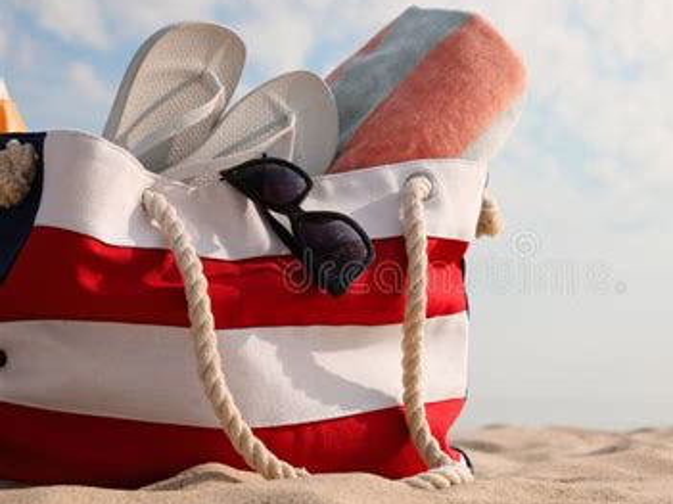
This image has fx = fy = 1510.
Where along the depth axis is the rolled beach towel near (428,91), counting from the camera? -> It's about 139.8cm away.
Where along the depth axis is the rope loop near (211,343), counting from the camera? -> It's about 116.6cm away.
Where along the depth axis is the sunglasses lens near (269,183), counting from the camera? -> It's about 123.2cm away.
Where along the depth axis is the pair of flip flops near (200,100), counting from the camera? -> It's about 132.0cm away.
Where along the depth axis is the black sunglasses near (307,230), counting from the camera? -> It's about 123.7cm away.
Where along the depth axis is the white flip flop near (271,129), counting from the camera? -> It's about 133.0cm away.
